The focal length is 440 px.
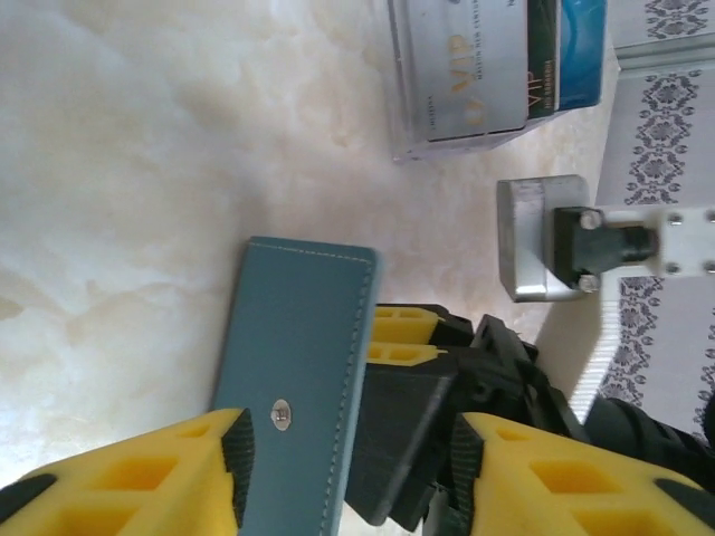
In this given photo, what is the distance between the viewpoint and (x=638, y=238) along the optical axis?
0.123m

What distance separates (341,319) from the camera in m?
0.126

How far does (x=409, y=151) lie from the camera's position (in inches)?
9.86

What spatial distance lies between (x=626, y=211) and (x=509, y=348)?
0.205 feet

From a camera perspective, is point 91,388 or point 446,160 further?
point 446,160

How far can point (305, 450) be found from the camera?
130 mm

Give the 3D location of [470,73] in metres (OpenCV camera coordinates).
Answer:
(0.062, -0.103, 0.226)

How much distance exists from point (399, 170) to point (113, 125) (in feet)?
0.507

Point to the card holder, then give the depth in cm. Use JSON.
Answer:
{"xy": [296, 357], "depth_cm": 13.8}

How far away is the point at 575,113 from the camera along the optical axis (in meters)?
0.531

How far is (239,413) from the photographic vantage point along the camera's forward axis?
8.5cm

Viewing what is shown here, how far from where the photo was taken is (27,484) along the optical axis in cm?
6.1

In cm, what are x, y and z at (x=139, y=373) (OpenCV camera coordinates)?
(-6.9, 3.3, 14.3)

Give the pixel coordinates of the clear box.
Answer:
[408, 140]

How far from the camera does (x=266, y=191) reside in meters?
0.175

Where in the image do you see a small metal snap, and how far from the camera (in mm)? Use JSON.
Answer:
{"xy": [282, 415], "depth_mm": 138}

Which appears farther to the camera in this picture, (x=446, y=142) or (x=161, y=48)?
(x=446, y=142)

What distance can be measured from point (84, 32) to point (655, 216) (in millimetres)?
166

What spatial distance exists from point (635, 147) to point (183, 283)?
788 mm

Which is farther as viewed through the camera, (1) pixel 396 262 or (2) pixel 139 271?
(1) pixel 396 262
